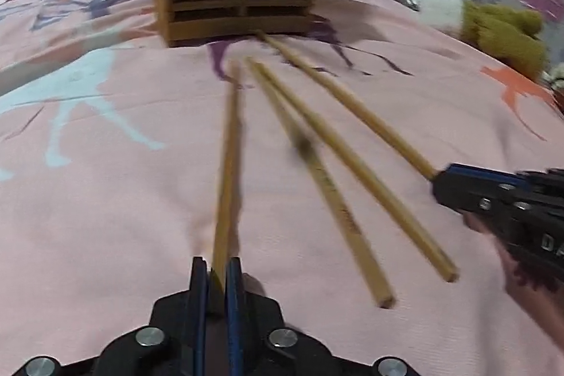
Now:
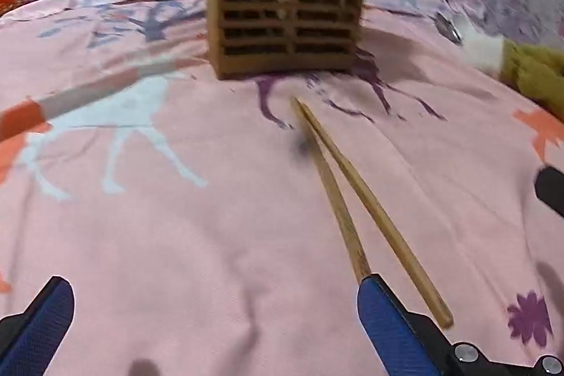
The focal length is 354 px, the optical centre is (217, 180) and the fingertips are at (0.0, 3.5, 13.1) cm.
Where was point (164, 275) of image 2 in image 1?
[118, 249]
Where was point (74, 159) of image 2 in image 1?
[16, 136]
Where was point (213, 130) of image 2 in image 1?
[165, 93]
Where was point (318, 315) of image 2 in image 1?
[307, 277]
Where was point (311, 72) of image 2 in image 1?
[266, 35]
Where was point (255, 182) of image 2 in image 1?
[214, 142]
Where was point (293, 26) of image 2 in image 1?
out of view
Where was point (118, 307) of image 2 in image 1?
[66, 292]
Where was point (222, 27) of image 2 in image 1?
out of view
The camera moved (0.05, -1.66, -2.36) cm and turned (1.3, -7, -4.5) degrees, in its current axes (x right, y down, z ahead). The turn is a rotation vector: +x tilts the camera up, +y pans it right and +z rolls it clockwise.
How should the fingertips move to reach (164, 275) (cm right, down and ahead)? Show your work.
In image 1: (118, 249)
Lens distortion: small
Without the rotation = (118, 249) rotated by (-1.3, 7, 4.5) degrees = (158, 249)
Parallax in y = 249 - 275 = -26 px
Pixels from centre = 249 - 180 = 69 px
Depth = (focal length · move down - pixels from centre · move ahead) / parallax = (354 · (-1.66) - 69 · (-2.36)) / (-26) = (-587.64 - (-162.84)) / (-26) = -424.8 / (-26) = 16.3 cm
Right of the camera = (x - centre x) · depth / focal length = (164 - 217) · 16.3 / 354 = -2.4 cm
Down from the camera = (y - centre y) · depth / focal length = (275 - 180) · 16.3 / 354 = 4.4 cm
Offset = (right, down, depth) - fingertips = (-2.4, 4.4, 16.3) - (0.0, 3.5, 13.1) = (-2.4, 0.9, 3.2) cm
Between the fingers? no
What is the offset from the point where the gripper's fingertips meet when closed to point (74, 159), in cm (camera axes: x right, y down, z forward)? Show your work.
In image 1: (16, 136)
Lens distortion: too large to triangulate
Depth by eye ≈ 22.7 cm
Right of the camera ≈ -9.7 cm
Down from the camera ≈ -1.4 cm
Offset = (right, down, depth) - fingertips = (-9.7, -1.4, 22.7) - (0.0, 3.5, 13.1) = (-9.7, -4.9, 9.6) cm
Between the fingers? no
